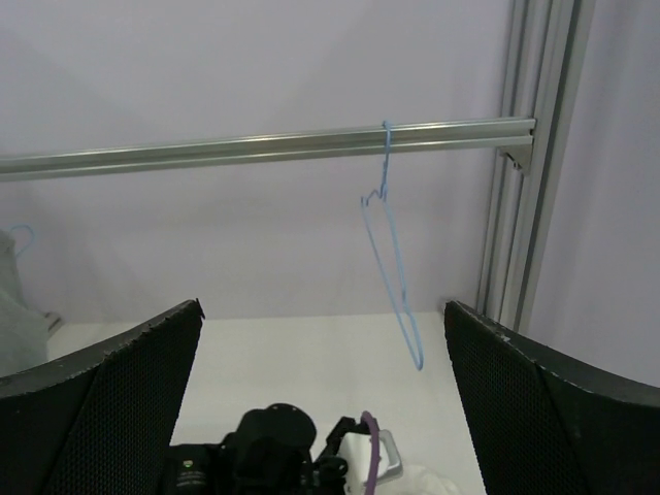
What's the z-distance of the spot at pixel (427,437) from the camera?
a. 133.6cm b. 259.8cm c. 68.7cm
c
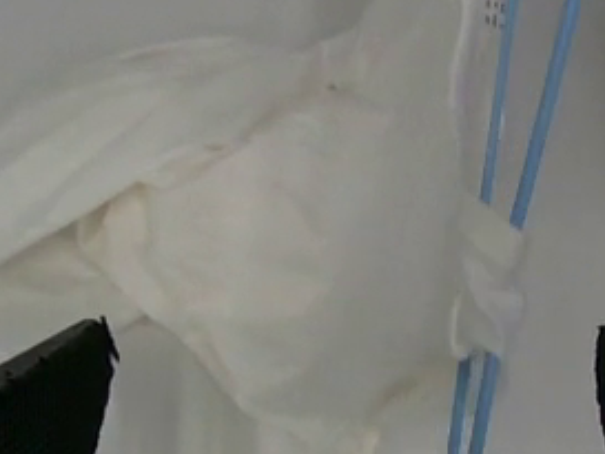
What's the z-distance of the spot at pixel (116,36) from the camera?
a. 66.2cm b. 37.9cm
a
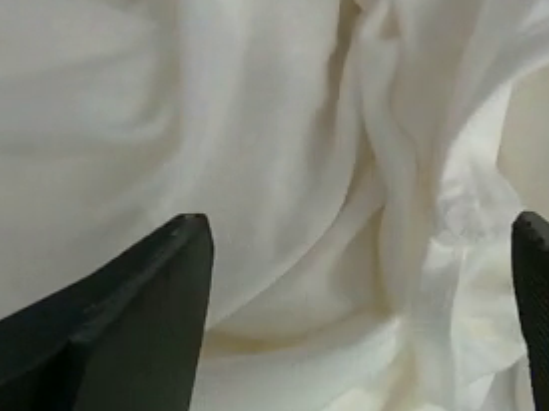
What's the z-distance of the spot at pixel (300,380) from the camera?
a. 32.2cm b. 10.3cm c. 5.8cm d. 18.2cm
d
